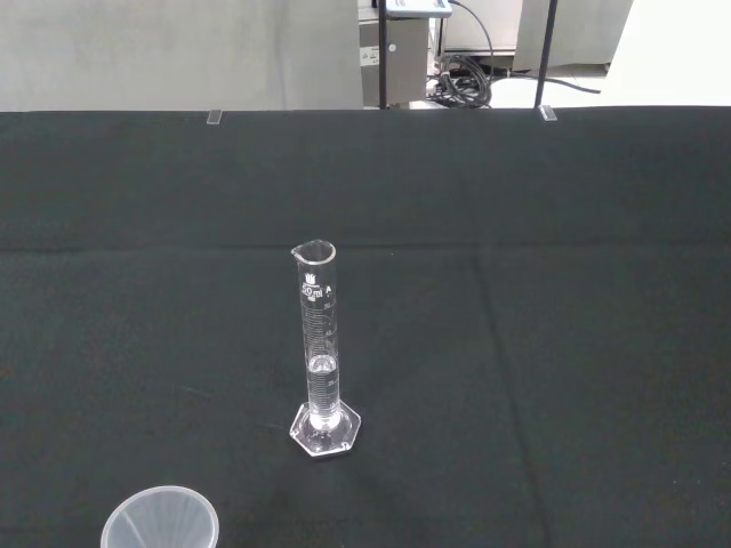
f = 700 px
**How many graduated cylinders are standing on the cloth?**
There is one graduated cylinder on the cloth.

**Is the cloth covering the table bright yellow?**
No, it's a dark, blackish colour.

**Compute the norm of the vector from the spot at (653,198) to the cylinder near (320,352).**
Approx. 54.8 cm.

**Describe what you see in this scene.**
A clear measuring vessel with printed markings and some liquid in it stands on a surface covered with dark cloth. Part of a translucent, round-rimmed container shows at the bottom left. Behind the cloth are grey panels, thin dark poles and a bundle of black cable.

